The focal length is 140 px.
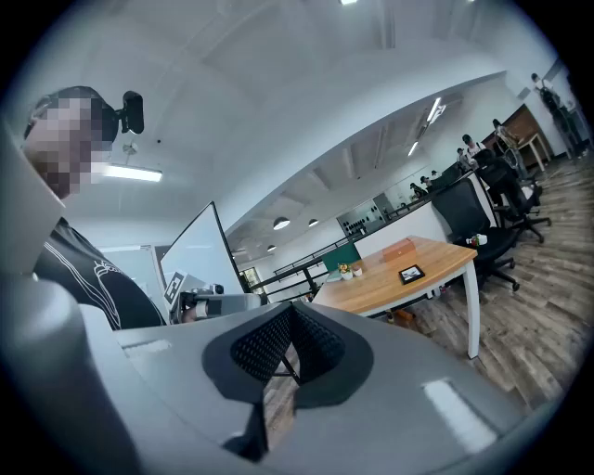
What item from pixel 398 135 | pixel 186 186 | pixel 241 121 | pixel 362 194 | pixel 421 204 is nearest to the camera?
pixel 421 204

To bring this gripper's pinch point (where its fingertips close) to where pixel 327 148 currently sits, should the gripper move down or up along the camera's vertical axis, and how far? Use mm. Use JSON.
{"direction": "up", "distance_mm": 1182}

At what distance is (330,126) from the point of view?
162.1cm

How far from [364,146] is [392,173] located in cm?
238.2

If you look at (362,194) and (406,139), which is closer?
(406,139)

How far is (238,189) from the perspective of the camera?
2412 mm

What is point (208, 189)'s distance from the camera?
2.762 m

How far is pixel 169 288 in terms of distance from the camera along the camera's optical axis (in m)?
0.186

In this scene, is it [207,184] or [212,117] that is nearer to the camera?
[212,117]

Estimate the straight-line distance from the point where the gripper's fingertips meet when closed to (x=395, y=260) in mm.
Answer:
1095

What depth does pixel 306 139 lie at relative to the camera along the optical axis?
1.792 metres

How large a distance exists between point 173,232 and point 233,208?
1.669 m

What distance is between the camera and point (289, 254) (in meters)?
7.062

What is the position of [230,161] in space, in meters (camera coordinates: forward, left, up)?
(2.484, 1.281, 1.455)

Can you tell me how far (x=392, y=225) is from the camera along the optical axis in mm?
1333

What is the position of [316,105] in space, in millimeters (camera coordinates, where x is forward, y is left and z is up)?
(1694, -325, 1988)

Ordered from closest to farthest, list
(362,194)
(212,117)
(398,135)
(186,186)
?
(212,117), (186,186), (398,135), (362,194)

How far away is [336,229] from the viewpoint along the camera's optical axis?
658.6 centimetres

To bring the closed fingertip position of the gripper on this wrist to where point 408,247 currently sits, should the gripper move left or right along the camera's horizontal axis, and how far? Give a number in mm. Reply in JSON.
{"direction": "right", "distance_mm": 851}

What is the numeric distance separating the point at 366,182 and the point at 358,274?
5.974 m

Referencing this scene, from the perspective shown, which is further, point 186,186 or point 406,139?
point 406,139

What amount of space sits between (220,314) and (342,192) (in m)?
6.708

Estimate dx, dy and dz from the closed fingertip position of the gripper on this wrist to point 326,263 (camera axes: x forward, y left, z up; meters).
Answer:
(1.637, -0.406, -0.320)

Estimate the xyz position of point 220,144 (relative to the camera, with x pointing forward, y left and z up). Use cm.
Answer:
(214.8, 136.7, 166.5)

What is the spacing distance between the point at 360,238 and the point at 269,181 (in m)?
1.556

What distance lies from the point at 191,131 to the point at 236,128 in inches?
29.95

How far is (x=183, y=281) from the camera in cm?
18.1
